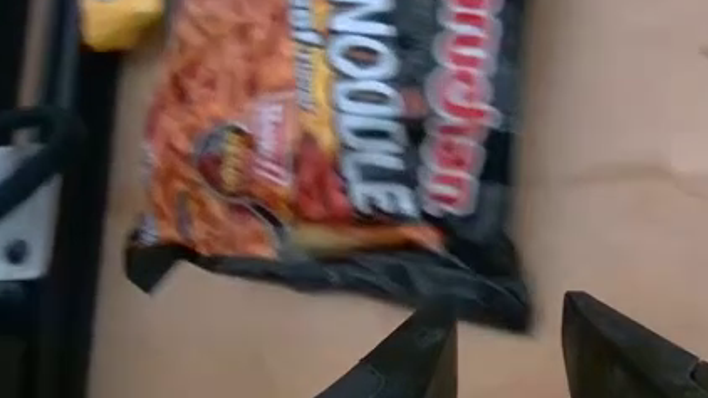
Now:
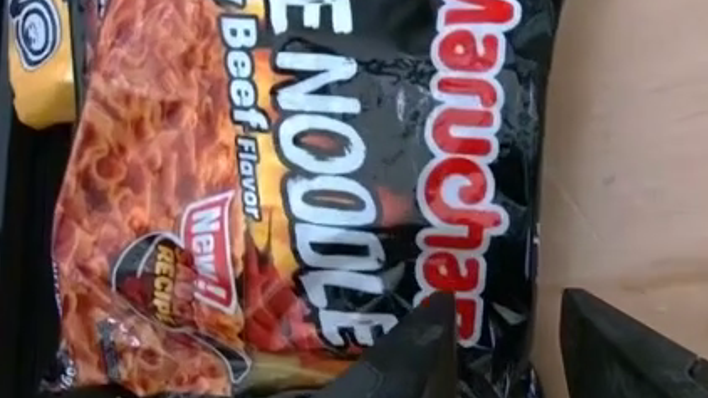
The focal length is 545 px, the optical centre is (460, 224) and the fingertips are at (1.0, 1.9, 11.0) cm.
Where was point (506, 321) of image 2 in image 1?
[494, 199]
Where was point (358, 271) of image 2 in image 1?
[386, 152]
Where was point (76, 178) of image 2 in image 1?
[170, 78]
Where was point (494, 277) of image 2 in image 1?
[487, 162]
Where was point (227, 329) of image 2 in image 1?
[280, 200]
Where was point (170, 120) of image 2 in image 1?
[244, 37]
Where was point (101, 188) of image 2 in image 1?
[187, 87]
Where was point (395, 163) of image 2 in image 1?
[416, 72]
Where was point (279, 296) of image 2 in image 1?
[322, 173]
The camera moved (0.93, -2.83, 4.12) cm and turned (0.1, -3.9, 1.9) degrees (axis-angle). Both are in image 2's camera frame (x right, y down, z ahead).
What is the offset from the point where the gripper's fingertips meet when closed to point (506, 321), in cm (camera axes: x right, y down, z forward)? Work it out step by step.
Same point in image 1: (494, 199)
Lens distortion: small
Without the rotation = (494, 199) rotated by (-0.1, 3.9, -1.9) degrees = (531, 198)
Shift in y = 198 − 321 = -123 px
Pixels from centre = 198 − 224 = -26 px
Depth = (focal length × move down − pixels from centre × move ahead) / shift = (545 × (-2.83) − (-26) × 4.12) / (-123) = (-1542.35 − (-107.12)) / (-123) = -1435.23 / (-123) = 11.7 cm
Right of the camera = (x − centre x) × depth / focal length = (506 − 460) × 11.7 / 545 = 1.0 cm
Down from the camera = (y − centre y) × depth / focal length = (321 − 224) × 11.7 / 545 = 2.1 cm
Offset = (right, down, depth) − fingertips = (1.0, 2.1, 11.7) − (1.0, 1.9, 11.0) = (0.0, 0.2, 0.7) cm
Would the fingertips close on that exact spot? maybe
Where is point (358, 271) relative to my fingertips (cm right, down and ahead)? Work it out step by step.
Same point in image 1: (386, 152)
Lens distortion: small
Without the rotation = (386, 152) rotated by (-0.1, 3.9, -1.9) degrees = (421, 155)
Shift in y = 155 − 271 = -116 px
Pixels from centre = 155 − 224 = -69 px
Depth = (focal length × move down − pixels from centre × move ahead) / shift = (545 × (-2.83) − (-69) × 4.12) / (-116) = (-1542.35 − (-284.28)) / (-116) = -1258.07 / (-116) = 10.8 cm
Right of the camera = (x − centre x) × depth / focal length = (358 − 460) × 10.8 / 545 = -2.0 cm
Down from the camera = (y − centre y) × depth / focal length = (271 − 224) × 10.8 / 545 = 0.9 cm
Offset = (right, down, depth) − fingertips = (-2.0, 0.9, 10.8) − (1.0, 1.9, 11.0) = (-3.0, -1.0, -0.2) cm
Would the fingertips close on that exact spot? maybe
